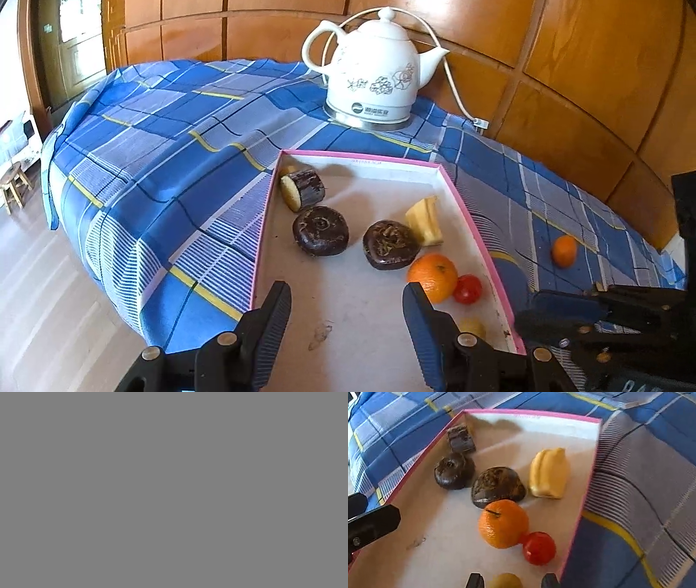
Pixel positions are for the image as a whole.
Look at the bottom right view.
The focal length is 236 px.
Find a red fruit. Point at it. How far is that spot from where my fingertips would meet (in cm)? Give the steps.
Where the fingertips would meet: at (514, 582), depth ≈ 12.9 cm
Red fruit: at (538, 549), depth ≈ 17.0 cm
Ahead = object depth − fingertip depth = 17.0 − 12.9 = 4.1 cm
Right of the fingertips ≈ 1.8 cm
Down from the fingertips ≈ -1.3 cm
Straight-line distance = √(ahead² + right² + down²) = √(4.1² + 1.8² + (-1.3)²) = 4.7 cm
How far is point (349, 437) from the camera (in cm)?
48.6
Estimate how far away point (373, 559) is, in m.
0.217
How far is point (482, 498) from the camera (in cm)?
21.1
